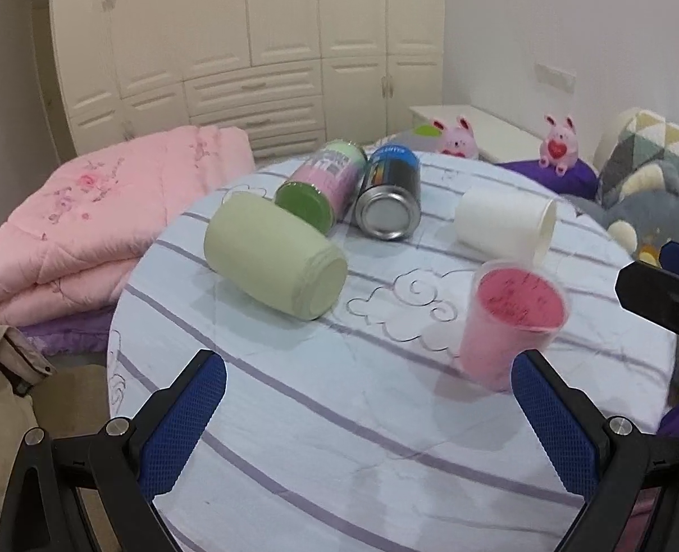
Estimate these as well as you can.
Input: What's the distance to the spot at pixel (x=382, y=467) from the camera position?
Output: about 17.7cm
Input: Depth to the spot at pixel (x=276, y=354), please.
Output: about 24.7cm
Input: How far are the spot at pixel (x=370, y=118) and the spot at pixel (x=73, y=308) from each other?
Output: about 188.9cm
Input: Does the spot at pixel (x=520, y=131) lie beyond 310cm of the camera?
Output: no
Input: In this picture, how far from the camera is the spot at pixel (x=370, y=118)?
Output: about 199.2cm
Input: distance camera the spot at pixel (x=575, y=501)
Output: about 13.5cm
